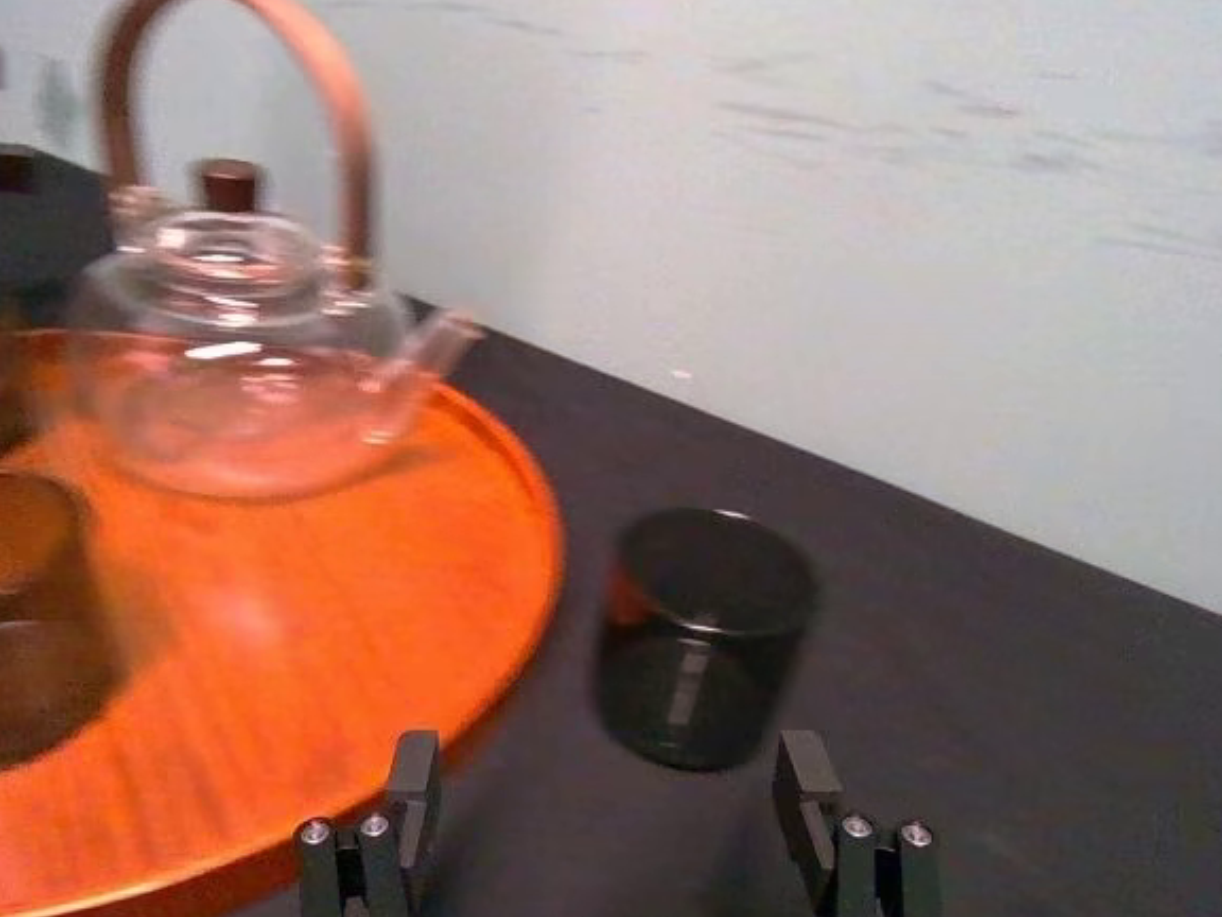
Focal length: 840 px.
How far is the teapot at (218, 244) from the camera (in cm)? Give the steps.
Real span ≈ 18.9 cm
Edge pixels: (112, 29), (335, 483)
Span in pixels = sqrt((335 - 112)^2 + (483 - 29)^2) = 506 px
Distance = focal length * real span / span in pixels = 840 * 18.9 / 506 = 31.4 cm
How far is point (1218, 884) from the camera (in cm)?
25.1
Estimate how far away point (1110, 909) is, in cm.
23.8
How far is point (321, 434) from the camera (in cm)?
33.6
